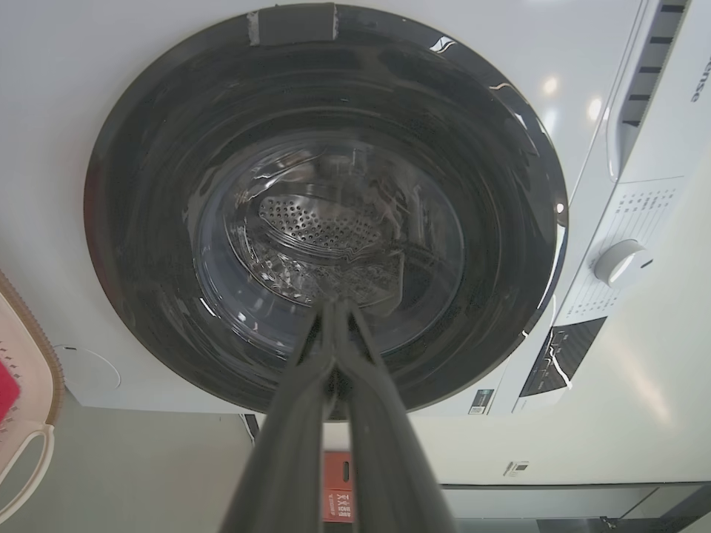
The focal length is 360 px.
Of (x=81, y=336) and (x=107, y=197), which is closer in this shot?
(x=107, y=197)

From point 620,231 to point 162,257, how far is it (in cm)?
48.0

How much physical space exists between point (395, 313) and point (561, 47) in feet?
1.03

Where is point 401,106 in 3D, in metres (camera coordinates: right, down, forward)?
(0.036, -0.127, 0.283)

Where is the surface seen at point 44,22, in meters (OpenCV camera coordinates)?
(-0.242, -0.190, 0.249)

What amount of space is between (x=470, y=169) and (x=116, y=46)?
306mm

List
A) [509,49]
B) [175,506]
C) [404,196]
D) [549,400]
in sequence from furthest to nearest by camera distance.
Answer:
[175,506] → [549,400] → [404,196] → [509,49]

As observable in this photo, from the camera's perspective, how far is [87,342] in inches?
18.97

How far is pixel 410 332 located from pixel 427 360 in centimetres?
4.1

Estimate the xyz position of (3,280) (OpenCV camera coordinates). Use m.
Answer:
(-0.355, 0.015, 0.333)

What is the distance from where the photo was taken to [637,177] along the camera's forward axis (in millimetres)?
338

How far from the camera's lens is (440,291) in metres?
0.42

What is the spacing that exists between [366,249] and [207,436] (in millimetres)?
891

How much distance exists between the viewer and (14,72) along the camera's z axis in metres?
0.27

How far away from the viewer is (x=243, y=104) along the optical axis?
27.8 cm

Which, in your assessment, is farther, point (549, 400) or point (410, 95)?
point (549, 400)

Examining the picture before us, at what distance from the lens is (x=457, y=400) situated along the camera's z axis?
0.54 m

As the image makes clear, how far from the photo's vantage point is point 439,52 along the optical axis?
0.827 feet

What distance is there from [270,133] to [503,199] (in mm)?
215

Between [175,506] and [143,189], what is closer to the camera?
[143,189]

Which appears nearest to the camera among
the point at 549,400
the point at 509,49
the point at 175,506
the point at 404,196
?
the point at 509,49

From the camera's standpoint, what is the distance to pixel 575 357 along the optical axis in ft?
1.67

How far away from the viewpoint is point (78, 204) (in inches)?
13.66
